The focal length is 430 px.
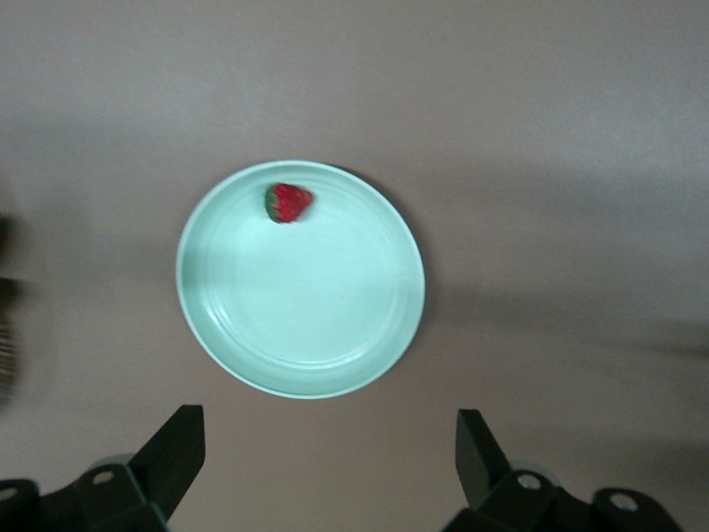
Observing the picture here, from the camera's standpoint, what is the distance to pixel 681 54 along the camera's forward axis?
0.988ft

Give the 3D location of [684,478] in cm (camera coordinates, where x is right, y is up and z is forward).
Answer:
(30.4, -19.3, 39.7)

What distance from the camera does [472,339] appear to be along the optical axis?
0.37 meters

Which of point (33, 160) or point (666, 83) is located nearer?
point (666, 83)

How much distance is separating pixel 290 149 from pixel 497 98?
0.530 feet

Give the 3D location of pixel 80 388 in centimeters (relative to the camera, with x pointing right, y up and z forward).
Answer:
(-27.2, -11.5, 41.7)

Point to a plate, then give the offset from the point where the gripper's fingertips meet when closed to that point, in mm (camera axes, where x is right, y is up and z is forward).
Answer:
(302, 299), offset (-37, 37, 204)

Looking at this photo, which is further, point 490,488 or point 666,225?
point 666,225

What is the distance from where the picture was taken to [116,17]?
31.9 cm

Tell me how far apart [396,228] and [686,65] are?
0.23 m

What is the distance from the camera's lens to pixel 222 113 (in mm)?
334

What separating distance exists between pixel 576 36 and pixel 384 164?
162 mm

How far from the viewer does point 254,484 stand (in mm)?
435

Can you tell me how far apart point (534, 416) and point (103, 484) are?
1.224ft

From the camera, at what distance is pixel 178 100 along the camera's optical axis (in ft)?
1.09

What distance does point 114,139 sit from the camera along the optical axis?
34.6cm

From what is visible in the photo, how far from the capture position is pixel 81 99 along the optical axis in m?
0.34
